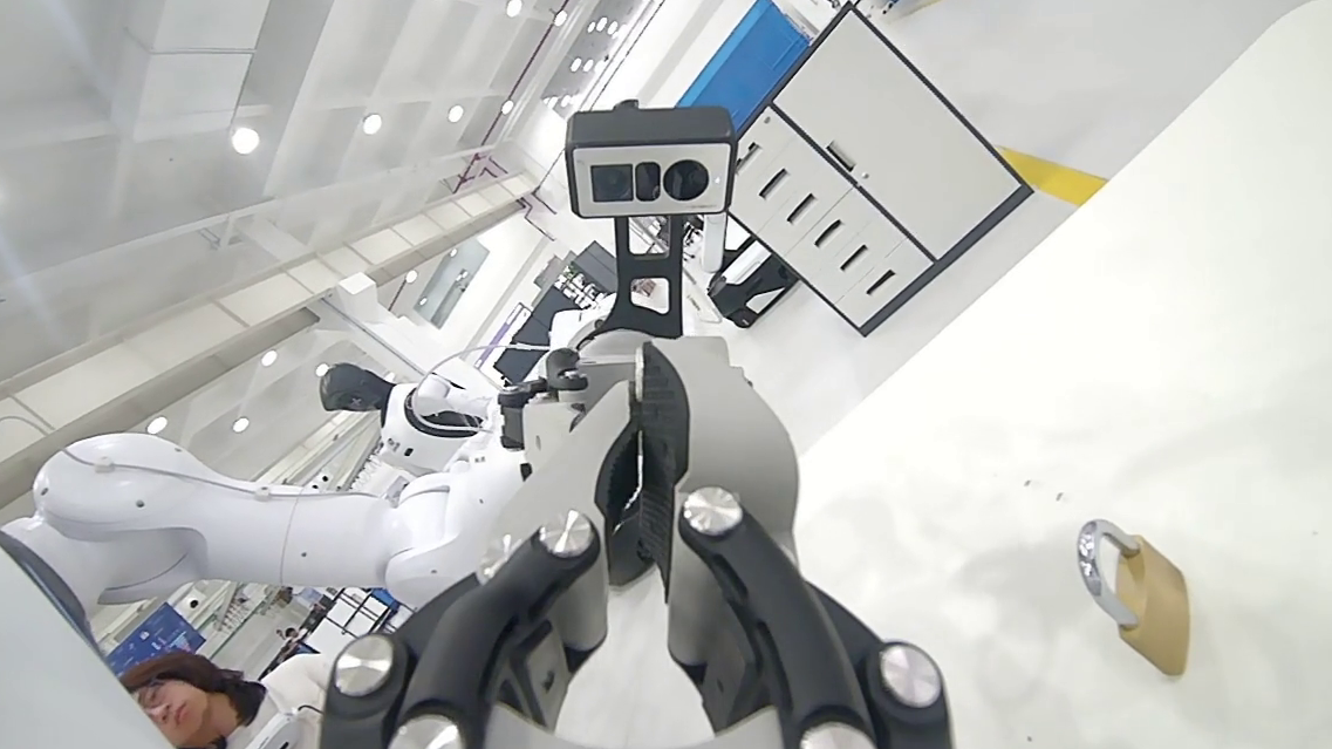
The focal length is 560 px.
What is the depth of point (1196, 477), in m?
0.242
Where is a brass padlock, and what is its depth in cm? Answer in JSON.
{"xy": [1149, 594], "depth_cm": 20.4}
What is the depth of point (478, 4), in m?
5.154
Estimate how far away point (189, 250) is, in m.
4.074
